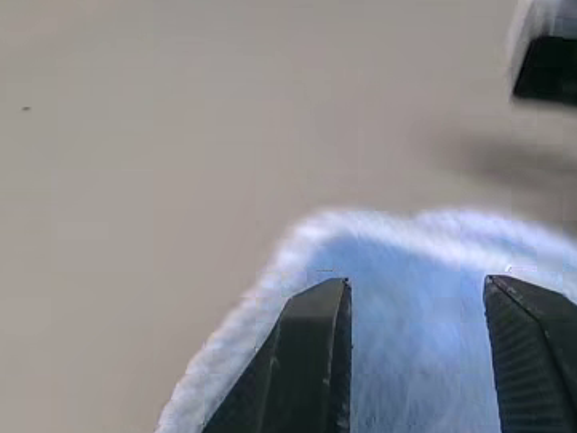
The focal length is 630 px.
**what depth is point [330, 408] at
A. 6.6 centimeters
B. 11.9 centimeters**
A

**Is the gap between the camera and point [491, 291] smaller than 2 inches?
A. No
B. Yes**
A

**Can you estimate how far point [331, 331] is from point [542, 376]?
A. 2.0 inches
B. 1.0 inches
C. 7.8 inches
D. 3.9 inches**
B

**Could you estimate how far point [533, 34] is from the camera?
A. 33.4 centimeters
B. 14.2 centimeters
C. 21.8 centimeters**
C

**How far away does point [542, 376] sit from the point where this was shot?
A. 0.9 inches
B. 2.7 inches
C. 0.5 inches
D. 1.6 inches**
B

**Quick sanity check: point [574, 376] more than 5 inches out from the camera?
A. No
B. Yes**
A

